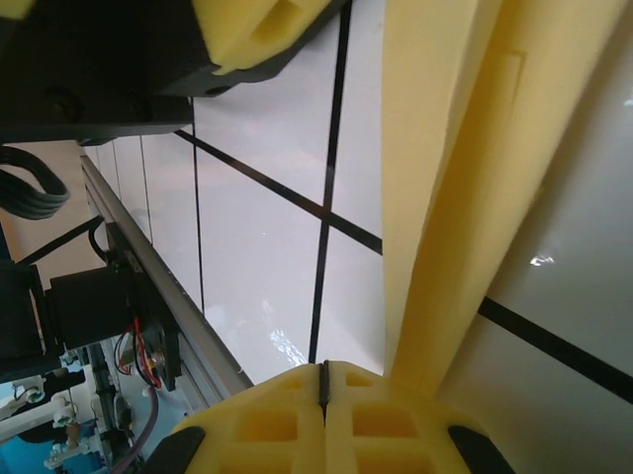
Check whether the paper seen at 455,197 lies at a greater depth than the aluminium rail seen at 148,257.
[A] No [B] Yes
A
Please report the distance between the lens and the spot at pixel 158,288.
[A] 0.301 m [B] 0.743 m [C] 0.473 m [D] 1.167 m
A
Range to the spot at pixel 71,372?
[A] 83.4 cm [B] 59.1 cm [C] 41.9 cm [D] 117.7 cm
D
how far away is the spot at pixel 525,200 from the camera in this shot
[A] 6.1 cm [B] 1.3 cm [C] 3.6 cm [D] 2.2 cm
A
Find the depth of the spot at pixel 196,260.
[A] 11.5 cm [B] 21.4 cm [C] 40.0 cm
B
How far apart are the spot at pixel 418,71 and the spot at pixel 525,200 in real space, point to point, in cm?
2.8 cm
